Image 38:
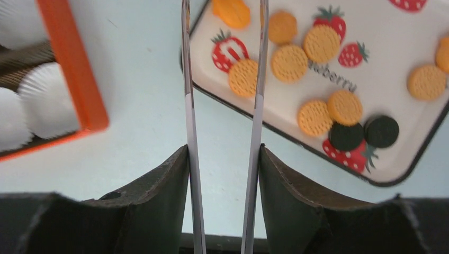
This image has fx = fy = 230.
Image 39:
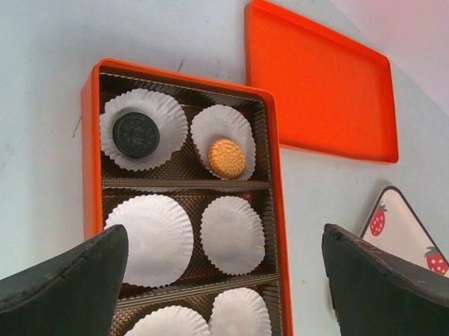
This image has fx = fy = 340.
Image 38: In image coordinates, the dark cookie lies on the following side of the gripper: right.
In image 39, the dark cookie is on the left.
